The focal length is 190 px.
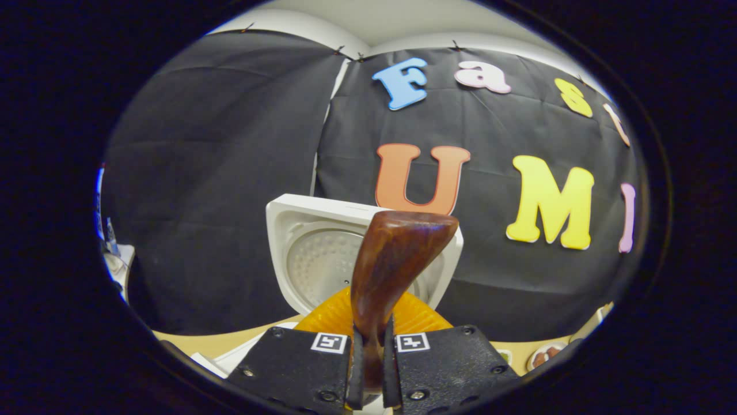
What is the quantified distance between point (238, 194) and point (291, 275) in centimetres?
47.7

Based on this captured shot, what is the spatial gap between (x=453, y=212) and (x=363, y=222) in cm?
44.5

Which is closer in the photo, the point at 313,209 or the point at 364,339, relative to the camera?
the point at 364,339

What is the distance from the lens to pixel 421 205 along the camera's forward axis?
1.858 ft

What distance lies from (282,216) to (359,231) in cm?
8.8

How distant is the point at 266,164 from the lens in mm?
562

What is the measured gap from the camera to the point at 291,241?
0.633ft

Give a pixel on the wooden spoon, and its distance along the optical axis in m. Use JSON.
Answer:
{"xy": [397, 259], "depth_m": 0.063}

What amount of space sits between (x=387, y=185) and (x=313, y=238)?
466 mm

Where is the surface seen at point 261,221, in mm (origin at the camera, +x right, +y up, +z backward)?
(-382, -40, -577)

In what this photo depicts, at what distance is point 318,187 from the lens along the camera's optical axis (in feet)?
2.33

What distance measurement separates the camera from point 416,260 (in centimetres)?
6.3

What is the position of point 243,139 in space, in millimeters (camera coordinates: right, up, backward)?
(-433, 277, -483)

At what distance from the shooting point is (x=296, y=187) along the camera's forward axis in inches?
25.94

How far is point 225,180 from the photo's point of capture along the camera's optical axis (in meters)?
0.47

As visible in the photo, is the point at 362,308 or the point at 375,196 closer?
the point at 362,308

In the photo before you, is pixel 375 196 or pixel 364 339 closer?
pixel 364 339

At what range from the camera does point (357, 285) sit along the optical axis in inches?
2.80
